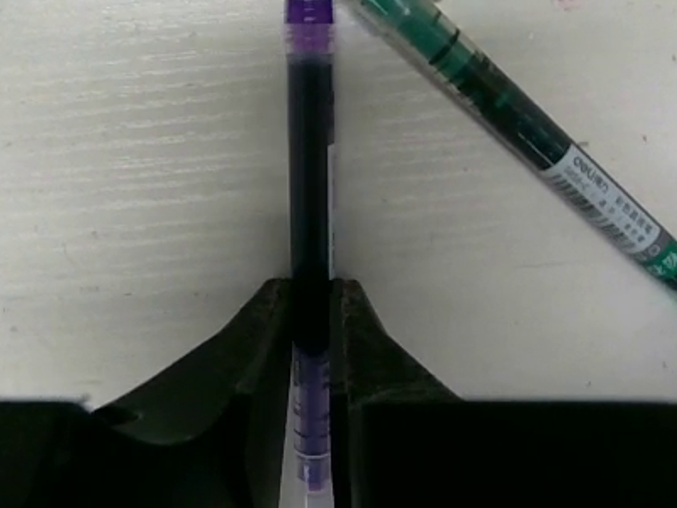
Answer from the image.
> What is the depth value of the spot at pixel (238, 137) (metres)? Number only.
0.136
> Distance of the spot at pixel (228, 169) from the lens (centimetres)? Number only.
13.8
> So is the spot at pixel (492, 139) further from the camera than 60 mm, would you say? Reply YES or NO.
YES
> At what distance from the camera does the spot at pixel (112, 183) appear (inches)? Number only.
5.4
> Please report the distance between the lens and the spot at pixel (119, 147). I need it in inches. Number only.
5.3
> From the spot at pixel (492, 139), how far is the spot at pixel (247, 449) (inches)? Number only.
3.4
